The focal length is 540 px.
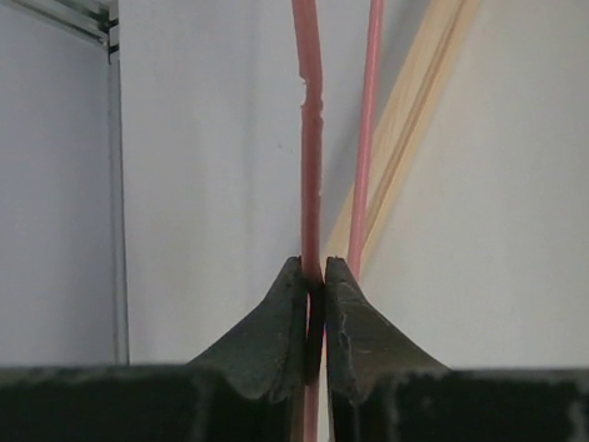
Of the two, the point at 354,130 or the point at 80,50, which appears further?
the point at 80,50

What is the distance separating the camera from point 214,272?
43.9 centimetres

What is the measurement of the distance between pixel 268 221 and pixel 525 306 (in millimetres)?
195

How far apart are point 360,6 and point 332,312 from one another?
1.103 feet

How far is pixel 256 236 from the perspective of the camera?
1.377 ft

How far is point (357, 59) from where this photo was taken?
15.18 inches

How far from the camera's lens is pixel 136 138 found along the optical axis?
0.507 m

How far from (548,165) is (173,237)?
30.4 centimetres

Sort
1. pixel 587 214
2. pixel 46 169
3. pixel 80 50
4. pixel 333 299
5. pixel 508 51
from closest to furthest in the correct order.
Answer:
pixel 333 299 < pixel 587 214 < pixel 508 51 < pixel 46 169 < pixel 80 50

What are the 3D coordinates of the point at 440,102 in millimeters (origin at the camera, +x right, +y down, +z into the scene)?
(97, -79, 348)

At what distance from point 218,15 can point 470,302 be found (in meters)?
0.319

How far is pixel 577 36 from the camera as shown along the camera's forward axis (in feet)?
1.002

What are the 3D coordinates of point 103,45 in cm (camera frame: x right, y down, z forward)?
(-20.8, -19.1, 58.9)

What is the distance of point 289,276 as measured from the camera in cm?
12.4

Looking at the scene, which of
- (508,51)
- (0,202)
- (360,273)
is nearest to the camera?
(508,51)

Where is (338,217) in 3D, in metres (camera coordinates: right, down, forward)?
(0.029, -0.003, 0.349)

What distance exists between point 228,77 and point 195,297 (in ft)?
0.608

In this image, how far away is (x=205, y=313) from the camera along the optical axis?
0.440 metres

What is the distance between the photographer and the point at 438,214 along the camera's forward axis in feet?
1.123

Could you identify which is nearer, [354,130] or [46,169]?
[354,130]

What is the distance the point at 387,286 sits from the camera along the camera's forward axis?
35.7 cm

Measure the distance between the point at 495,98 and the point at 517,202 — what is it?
0.221ft

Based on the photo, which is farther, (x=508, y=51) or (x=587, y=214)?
(x=508, y=51)
